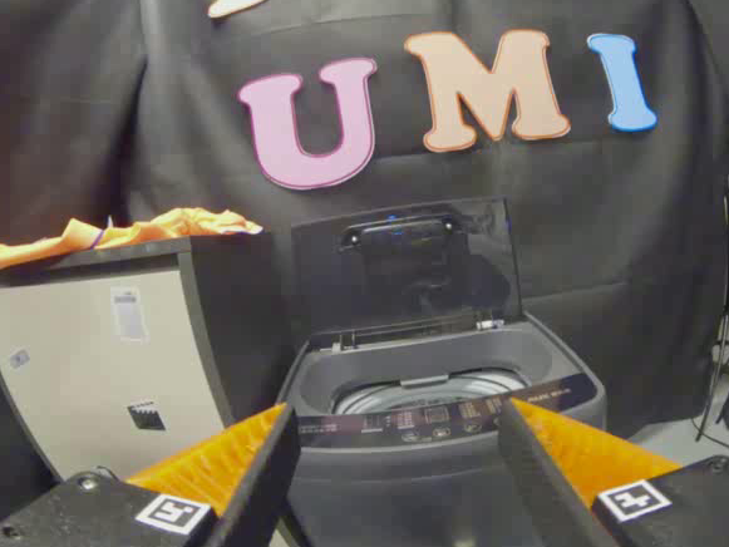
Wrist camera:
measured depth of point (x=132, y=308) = 36.1 cm
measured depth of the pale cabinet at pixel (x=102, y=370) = 38.6 cm
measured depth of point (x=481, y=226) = 62.3 cm
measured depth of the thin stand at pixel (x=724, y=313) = 84.5 cm
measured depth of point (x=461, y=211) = 62.1 cm
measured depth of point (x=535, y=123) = 77.1 cm
